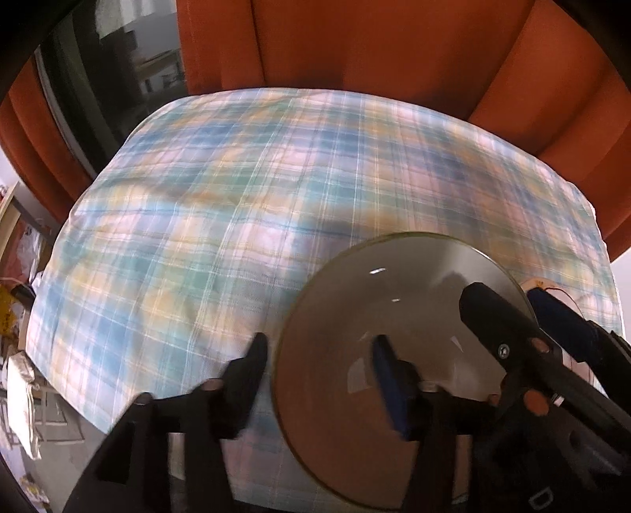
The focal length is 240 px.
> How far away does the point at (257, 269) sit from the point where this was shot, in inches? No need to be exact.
Roughly 8in.
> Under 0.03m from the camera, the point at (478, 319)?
No.
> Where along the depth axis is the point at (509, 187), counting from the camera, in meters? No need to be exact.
Roughly 0.30m.
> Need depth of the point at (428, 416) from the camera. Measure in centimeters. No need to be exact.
Roughly 6cm.
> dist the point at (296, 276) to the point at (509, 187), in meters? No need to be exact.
Roughly 0.39m.
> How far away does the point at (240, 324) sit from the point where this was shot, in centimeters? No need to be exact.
Roughly 19cm.
